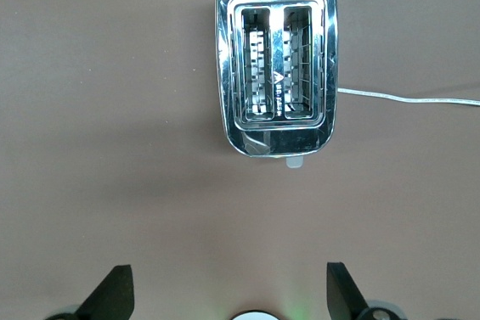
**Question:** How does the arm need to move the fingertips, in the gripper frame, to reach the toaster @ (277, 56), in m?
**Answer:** right by 0.045 m; up by 0.147 m; forward by 0.267 m

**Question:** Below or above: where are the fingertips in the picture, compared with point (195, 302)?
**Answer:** above

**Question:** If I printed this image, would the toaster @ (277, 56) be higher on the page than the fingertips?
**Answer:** yes

